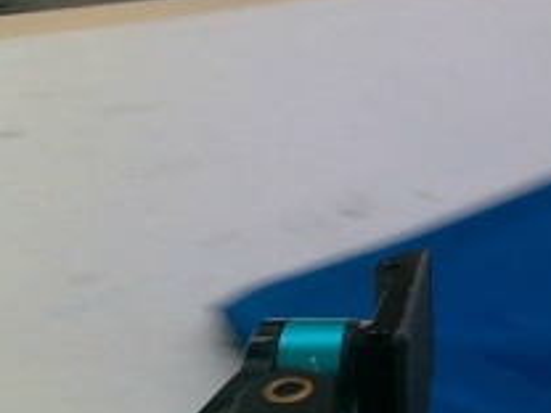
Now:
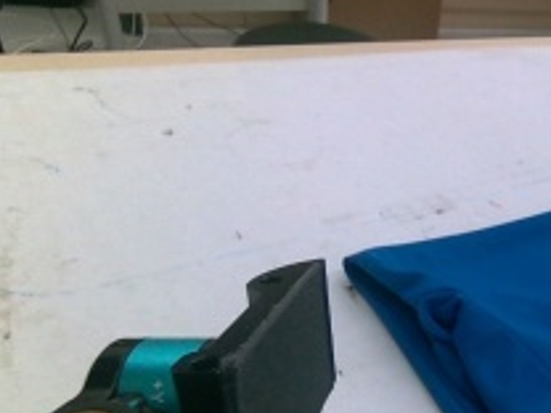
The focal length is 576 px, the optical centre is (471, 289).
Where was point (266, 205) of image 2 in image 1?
[126, 229]
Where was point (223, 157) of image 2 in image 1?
[77, 164]
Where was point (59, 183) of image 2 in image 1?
out of view
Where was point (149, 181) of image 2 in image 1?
out of view
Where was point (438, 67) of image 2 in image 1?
[364, 12]
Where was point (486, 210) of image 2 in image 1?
[412, 206]
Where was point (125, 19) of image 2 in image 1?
out of view
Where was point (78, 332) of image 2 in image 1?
out of view
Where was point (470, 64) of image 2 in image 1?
[404, 5]
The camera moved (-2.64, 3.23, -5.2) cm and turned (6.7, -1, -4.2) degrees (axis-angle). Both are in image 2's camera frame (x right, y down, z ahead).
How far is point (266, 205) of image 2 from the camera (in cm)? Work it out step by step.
Match in image 1: (126, 229)
Lens distortion: small
Without the rotation = (126, 229) rotated by (-6.7, 1, 4.2) degrees = (145, 273)
Shift in x = 145 - 266 = -121 px
Pixels from centre = 145 - 471 = -326 px
Depth = (focal length * move right - pixels from centre * move ahead) / shift = (576 * (-2.64) - (-326) * (-5.2)) / (-121) = (-1520.64 - 1695.2) / (-121) = -3215.84 / (-121) = 26.6 cm
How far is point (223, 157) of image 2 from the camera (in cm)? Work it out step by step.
Match in image 1: (77, 164)
Lens distortion: small
Without the rotation = (77, 164) rotated by (-6.7, 1, 4.2) degrees = (107, 207)
Shift in x = 107 - 223 = -116 px
Pixels from centre = 107 - 471 = -364 px
Depth = (focal length * move right - pixels from centre * move ahead) / shift = (576 * (-2.64) - (-364) * (-5.2)) / (-116) = (-1520.64 - 1892.8) / (-116) = -3413.44 / (-116) = 29.4 cm
